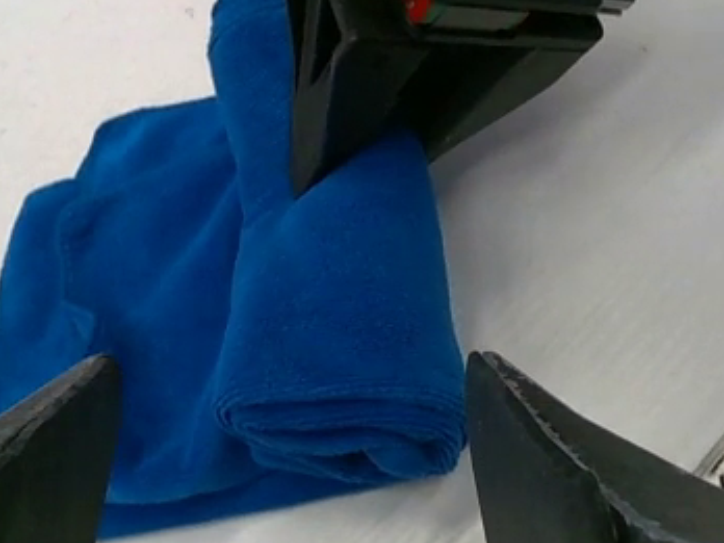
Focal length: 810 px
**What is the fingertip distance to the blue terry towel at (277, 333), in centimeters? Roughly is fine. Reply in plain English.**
The Euclidean distance from the gripper fingertips to the blue terry towel at (277, 333) is 6 centimeters.

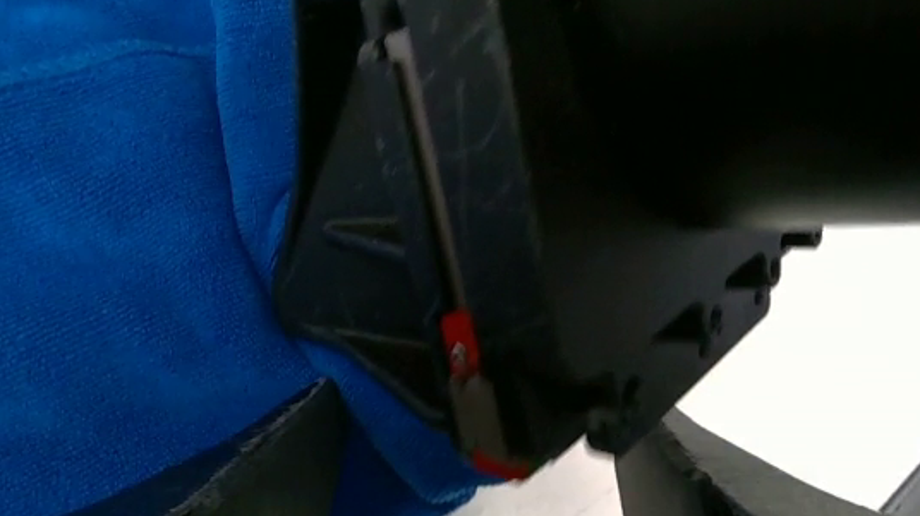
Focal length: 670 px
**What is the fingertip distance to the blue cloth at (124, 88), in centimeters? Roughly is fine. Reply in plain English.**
The Euclidean distance from the gripper fingertips to the blue cloth at (124, 88) is 11 centimeters.

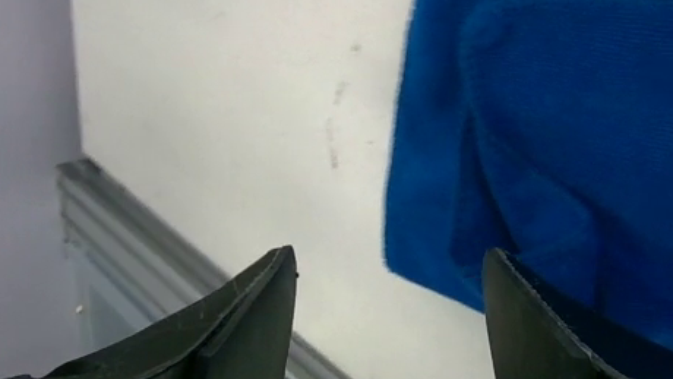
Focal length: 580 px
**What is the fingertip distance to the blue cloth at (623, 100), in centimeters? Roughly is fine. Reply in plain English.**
The Euclidean distance from the gripper fingertips to the blue cloth at (623, 100) is 8 centimeters.

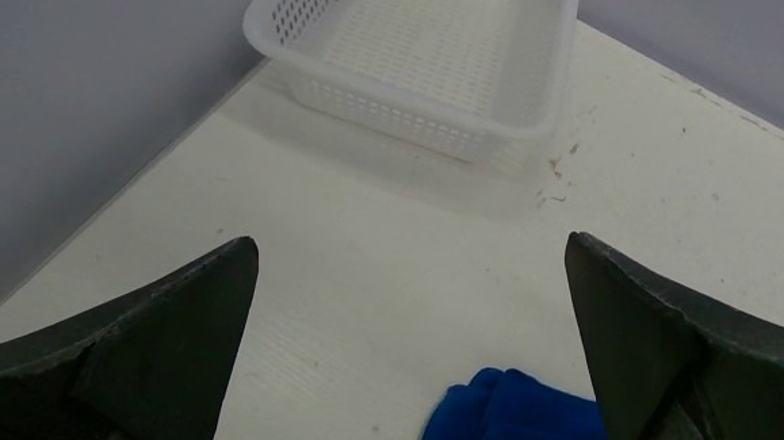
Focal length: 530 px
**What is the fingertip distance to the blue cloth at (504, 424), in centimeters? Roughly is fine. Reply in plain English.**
The Euclidean distance from the gripper fingertips to the blue cloth at (504, 424) is 29 centimeters.

